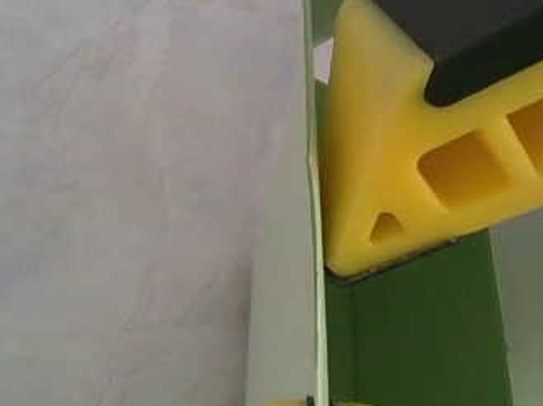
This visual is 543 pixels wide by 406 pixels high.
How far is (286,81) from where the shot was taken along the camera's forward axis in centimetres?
29.0

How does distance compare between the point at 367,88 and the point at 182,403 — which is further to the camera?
the point at 182,403

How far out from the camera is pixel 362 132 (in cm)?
8.4

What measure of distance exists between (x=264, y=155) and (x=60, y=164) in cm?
7.9

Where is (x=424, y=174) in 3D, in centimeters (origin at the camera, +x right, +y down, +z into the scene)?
(2.1, -0.4, 8.5)

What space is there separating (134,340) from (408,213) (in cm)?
15.4

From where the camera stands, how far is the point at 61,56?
10.23 inches

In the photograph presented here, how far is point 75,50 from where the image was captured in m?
0.263

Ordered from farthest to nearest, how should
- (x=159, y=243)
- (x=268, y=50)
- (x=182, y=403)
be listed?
(x=268, y=50), (x=159, y=243), (x=182, y=403)

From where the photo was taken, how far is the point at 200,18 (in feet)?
0.954

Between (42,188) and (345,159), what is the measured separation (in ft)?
0.553

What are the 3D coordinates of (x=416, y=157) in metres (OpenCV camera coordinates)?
(0.018, -0.006, 0.078)

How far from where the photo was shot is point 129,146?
0.251m

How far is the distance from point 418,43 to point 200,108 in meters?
0.201

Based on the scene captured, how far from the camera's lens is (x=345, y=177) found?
0.090 metres

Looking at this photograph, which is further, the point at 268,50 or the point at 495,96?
the point at 268,50

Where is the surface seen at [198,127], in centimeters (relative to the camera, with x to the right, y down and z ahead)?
(-2.9, -3.0, 26.4)

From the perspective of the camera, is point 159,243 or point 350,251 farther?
point 159,243

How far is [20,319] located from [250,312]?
0.247 feet

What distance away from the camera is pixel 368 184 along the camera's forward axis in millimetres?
83

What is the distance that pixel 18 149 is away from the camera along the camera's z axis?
0.777ft

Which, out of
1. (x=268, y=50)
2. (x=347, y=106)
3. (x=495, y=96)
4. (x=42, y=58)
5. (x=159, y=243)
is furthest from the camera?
(x=268, y=50)

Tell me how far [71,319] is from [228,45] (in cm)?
13.8
